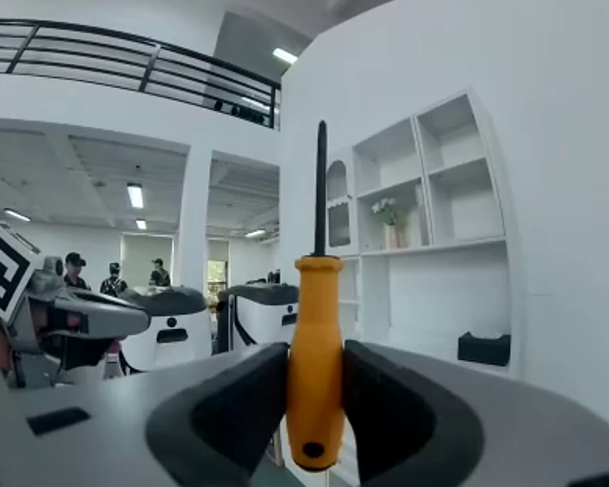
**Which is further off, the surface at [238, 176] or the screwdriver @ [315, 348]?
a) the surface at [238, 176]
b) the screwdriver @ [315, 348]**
a

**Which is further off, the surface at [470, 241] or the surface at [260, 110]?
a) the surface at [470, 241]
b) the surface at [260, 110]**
b

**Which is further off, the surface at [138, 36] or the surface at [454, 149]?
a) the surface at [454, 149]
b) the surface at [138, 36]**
b

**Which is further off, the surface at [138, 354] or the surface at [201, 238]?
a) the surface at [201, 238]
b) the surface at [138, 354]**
a

